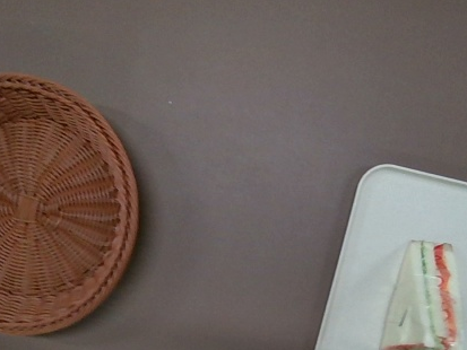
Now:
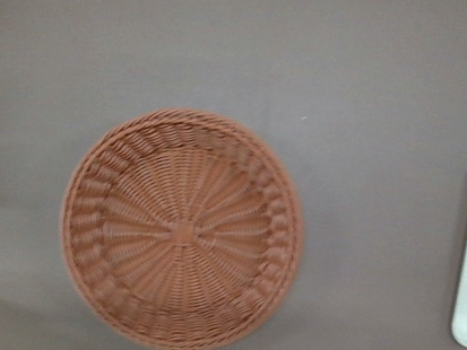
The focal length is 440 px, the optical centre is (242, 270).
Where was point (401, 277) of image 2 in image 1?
[263, 288]
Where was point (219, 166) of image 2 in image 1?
[73, 143]
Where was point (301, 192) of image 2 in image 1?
[160, 181]
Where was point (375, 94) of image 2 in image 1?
[250, 84]
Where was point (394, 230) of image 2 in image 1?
[258, 235]
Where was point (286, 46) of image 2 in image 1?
[158, 25]
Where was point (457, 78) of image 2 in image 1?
[341, 75]
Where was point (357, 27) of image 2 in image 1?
[236, 11]
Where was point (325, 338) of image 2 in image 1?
[173, 344]
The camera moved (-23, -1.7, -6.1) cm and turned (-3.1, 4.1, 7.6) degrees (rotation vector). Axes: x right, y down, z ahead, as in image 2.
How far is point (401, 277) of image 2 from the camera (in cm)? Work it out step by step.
Match in image 1: (263, 288)
Lens distortion: small
Without the rotation = (263, 288) rotated by (3.1, -4.1, -7.6) degrees = (232, 263)
Disparity in x = 232 - 401 = -169 px
Pixels from centre = 232 - 242 = -10 px
Depth = (focal length * move right - pixels from centre * move ahead) / disparity = (440 * (-23) - (-10) * (-6.1)) / (-169) = (-10120 - 61) / (-169) = -10181 / (-169) = 60.2 cm
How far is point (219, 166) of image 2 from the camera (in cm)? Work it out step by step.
Match in image 1: (73, 143)
Lens distortion: small
Without the rotation = (73, 143) rotated by (3.1, -4.1, -7.6) degrees = (15, 139)
Disparity in x = 15 - 219 = -204 px
Pixels from centre = 15 - 242 = -227 px
Depth = (focal length * move right - pixels from centre * move ahead) / disparity = (440 * (-23) - (-227) * (-6.1)) / (-204) = (-10120 - 1384.7) / (-204) = -11504.7 / (-204) = 56.4 cm
